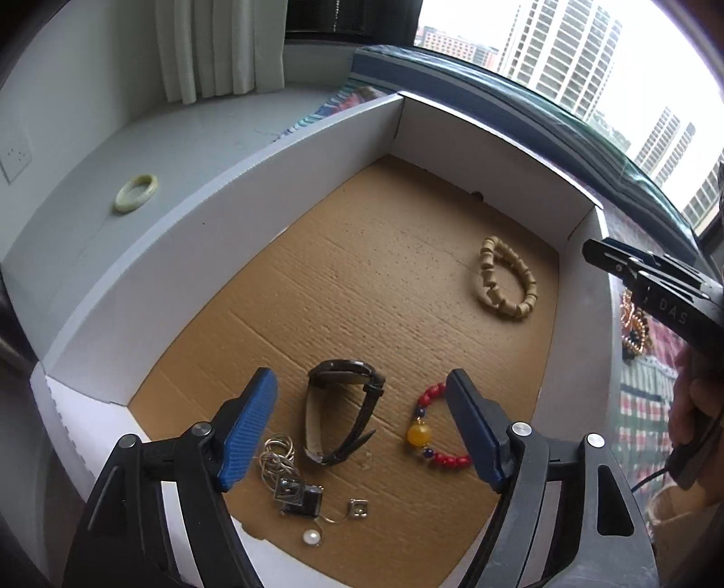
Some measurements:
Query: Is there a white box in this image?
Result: Yes.
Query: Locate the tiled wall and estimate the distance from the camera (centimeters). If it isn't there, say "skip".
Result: skip
